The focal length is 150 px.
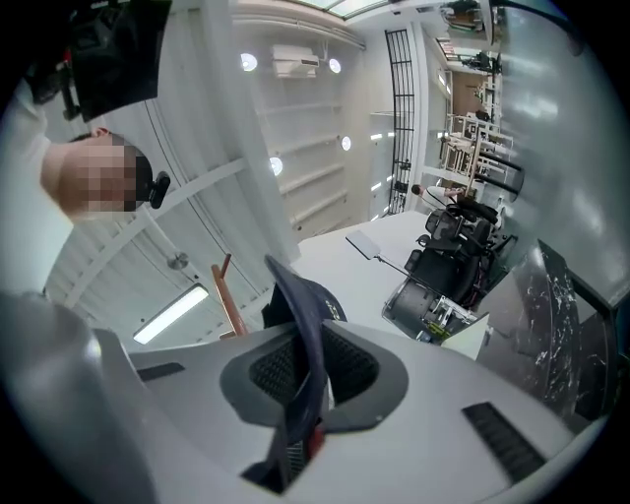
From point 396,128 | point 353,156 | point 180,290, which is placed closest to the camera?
point 180,290

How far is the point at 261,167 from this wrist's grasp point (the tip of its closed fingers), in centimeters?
156.1

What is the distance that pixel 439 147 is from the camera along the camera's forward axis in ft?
14.26

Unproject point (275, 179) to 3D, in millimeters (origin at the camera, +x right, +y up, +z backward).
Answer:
(-437, 719, -1465)

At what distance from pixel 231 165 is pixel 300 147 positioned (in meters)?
4.65

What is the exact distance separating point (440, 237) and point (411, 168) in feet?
15.74

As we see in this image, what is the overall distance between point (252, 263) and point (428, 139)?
268.98 inches

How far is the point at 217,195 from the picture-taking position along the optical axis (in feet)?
4.45

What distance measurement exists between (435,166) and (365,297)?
6777 mm

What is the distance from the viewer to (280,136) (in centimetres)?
414.6

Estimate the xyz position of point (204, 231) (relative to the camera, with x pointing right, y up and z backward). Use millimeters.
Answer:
(-1237, 173, -1409)

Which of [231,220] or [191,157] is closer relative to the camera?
[191,157]

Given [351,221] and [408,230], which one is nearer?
[408,230]

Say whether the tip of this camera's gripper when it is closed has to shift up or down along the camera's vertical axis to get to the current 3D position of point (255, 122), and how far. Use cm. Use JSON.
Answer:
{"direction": "up", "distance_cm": 118.4}

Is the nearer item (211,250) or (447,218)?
(211,250)

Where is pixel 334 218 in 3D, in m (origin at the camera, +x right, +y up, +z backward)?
(0.929, 1.540, -7.634)

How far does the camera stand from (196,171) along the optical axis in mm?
1110

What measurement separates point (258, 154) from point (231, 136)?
31.4 centimetres

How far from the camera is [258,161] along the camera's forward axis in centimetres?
126.4

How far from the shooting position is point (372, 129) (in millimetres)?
4930

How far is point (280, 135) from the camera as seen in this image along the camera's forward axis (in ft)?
13.56

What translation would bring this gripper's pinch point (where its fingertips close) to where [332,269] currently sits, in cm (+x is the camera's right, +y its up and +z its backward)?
(24.9, -28.0, -214.1)

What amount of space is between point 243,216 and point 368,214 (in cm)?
695.0

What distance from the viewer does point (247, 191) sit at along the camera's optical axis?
1510mm

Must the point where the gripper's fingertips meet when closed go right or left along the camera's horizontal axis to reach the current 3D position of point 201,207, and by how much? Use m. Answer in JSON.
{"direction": "left", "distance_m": 1.186}

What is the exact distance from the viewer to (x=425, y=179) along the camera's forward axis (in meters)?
5.01

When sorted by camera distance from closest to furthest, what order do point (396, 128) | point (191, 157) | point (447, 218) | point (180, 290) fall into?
point (191, 157) < point (180, 290) < point (447, 218) < point (396, 128)
